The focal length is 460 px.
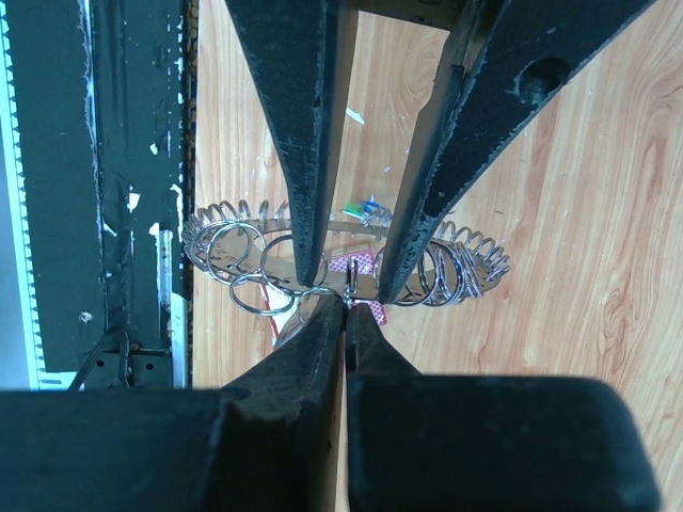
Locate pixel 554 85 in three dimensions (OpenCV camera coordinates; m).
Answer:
(0.036, -0.029, 0.075)

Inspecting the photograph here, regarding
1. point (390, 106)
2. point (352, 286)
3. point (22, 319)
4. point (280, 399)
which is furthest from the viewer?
point (22, 319)

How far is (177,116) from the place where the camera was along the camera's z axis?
345 millimetres

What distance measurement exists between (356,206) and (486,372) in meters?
0.190

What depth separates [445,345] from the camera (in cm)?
39.6

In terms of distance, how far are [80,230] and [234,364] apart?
16.2 cm

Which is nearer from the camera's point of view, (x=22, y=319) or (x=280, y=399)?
(x=280, y=399)

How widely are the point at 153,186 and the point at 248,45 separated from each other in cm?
30.8

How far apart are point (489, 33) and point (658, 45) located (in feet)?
1.190

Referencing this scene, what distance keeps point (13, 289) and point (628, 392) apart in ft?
1.773

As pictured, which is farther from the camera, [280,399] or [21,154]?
[21,154]

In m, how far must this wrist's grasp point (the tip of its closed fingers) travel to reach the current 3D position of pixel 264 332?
0.256

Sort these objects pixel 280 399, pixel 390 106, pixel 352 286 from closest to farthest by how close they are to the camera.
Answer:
pixel 280 399, pixel 352 286, pixel 390 106

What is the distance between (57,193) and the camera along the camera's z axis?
1.168ft

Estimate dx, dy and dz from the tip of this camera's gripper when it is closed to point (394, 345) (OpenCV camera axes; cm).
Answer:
(4.4, 6.0, 24.6)

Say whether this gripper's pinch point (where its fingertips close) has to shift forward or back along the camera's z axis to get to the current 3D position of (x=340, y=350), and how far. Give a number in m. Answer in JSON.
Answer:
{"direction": "back", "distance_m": 0.038}

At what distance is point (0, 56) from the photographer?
330mm

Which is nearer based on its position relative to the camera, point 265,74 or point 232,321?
point 265,74

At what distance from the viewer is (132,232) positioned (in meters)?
0.367

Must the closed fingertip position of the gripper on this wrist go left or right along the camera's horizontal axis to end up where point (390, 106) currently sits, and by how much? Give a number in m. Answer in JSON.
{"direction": "right", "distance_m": 0.035}

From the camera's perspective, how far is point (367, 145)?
0.350 meters

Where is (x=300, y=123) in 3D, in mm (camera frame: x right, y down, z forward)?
(-8, -26, 90)

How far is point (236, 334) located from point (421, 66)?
0.853 ft

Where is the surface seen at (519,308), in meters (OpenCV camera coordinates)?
(0.154, 0.046, 0.387)

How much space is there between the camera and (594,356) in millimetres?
401

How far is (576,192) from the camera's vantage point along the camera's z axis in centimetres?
36.1

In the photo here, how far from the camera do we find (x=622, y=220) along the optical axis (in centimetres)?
36.7
